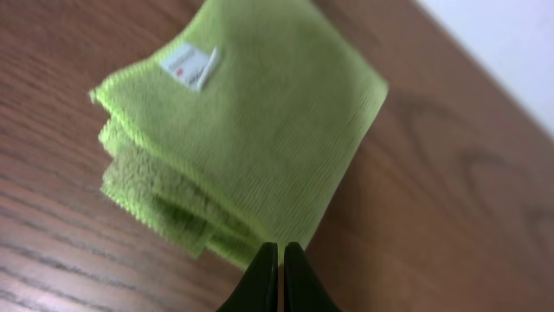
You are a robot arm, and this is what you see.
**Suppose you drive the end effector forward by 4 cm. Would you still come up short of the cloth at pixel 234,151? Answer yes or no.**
Yes.

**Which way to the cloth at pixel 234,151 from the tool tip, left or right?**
Left.

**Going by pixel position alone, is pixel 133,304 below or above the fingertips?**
Below.

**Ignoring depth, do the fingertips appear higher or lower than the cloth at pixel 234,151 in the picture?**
Lower.

